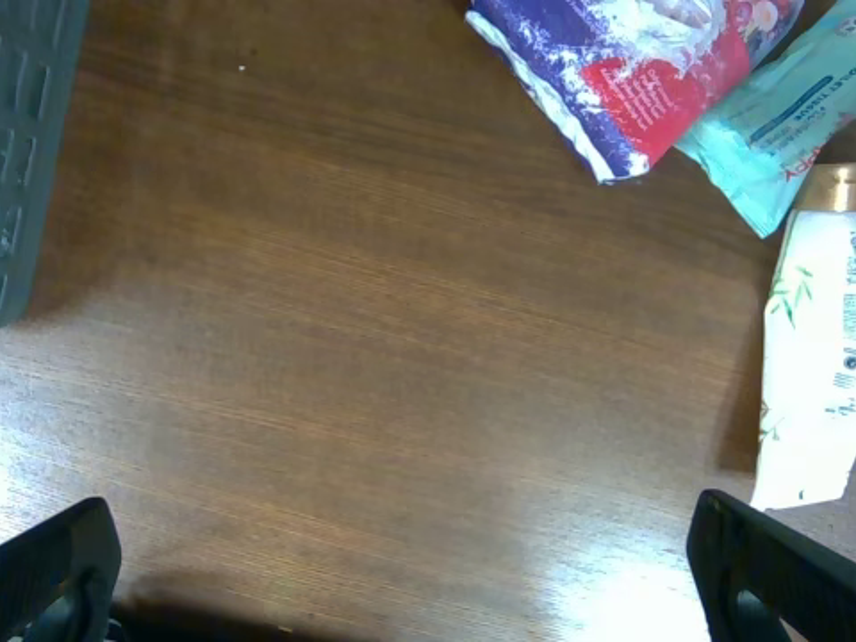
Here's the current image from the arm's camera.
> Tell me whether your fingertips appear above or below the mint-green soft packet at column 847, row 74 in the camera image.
below
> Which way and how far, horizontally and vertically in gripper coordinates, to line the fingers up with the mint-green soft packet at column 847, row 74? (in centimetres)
23.4 cm to the right, 5.7 cm up
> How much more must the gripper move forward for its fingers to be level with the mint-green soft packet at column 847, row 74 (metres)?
0.262 m
